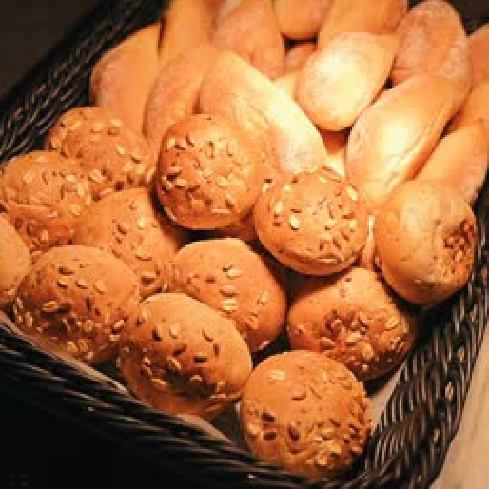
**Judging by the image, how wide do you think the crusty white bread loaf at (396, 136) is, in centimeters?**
I'd estimate 5.2 cm.

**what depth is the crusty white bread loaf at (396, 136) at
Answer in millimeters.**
Depth: 908 mm.

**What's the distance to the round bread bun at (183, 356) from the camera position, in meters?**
Close to 0.821 m.

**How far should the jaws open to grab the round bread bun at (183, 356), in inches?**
That'd be about 3.1 in.

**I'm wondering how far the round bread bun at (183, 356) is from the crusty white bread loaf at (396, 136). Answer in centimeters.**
That's roughly 21.5 cm.

